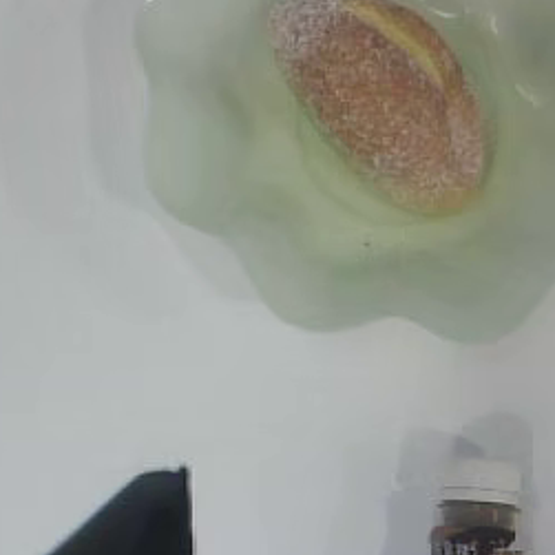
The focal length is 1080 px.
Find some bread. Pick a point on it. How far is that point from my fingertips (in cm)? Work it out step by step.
Where the fingertips would meet: pixel (448, 547), depth ≈ 12.0 cm
Bread: pixel (370, 69), depth ≈ 42.8 cm
Ahead = object depth - fingertip depth = 42.8 - 12.0 = 30.8 cm
Right of the fingertips ≈ -2.5 cm
Down from the fingertips ≈ -10.7 cm
Distance = √(ahead² + right² + down²) = √(30.8² + (-2.5)² + (-10.7)²) = 32.7 cm
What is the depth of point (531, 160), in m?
0.488
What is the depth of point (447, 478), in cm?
42.7
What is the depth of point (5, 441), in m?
0.442
